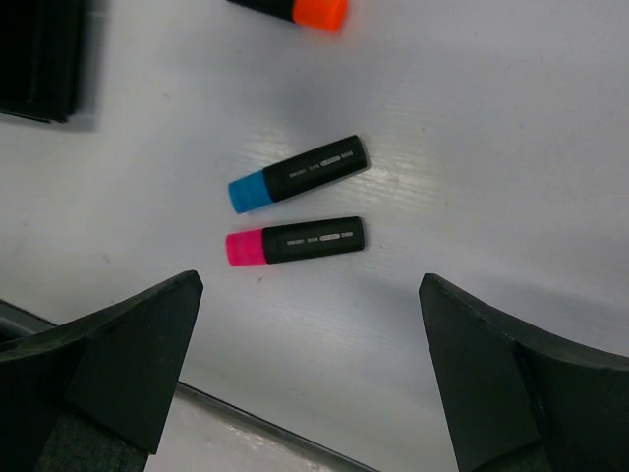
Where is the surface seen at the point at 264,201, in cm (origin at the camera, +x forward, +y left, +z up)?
(28.2, 4.3, 2.3)

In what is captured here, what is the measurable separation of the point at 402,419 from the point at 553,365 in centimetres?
22.8

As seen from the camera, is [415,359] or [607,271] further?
[415,359]

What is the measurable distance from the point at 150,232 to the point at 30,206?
0.527 feet

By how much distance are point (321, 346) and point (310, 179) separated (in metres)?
0.122

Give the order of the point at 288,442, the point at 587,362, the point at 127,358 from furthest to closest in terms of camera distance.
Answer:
the point at 288,442, the point at 127,358, the point at 587,362

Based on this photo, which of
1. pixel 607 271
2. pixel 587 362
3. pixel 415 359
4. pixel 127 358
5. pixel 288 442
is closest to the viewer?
pixel 587 362

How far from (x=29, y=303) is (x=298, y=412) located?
31.3cm

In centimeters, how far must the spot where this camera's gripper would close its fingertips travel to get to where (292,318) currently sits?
15.0

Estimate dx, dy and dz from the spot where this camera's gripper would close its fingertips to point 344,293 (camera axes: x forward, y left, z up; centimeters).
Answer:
(12.7, -2.1, -2.4)

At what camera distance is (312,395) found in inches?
11.36

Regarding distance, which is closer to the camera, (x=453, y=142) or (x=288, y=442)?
(x=453, y=142)

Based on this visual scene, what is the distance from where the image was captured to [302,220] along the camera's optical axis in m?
0.285

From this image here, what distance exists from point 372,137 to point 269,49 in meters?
0.107

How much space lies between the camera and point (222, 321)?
0.314m

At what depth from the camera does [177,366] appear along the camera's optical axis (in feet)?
0.424

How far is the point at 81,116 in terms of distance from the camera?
361 millimetres

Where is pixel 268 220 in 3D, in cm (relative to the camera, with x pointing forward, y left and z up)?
(29.5, 4.2, 1.0)

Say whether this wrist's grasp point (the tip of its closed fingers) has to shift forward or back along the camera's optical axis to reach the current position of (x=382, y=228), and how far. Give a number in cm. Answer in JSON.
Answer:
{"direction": "forward", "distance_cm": 11.6}

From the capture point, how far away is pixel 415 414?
0.262 metres

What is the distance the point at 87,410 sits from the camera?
81 millimetres

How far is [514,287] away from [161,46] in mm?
332

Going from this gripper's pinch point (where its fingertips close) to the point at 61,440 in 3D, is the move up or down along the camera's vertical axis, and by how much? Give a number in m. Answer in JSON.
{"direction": "down", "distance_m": 0.021}

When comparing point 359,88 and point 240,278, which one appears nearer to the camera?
point 359,88

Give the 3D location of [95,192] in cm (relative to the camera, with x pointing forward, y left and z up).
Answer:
(35.8, 21.3, 3.8)

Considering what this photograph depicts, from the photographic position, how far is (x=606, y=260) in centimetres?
22.0

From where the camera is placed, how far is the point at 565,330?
228mm
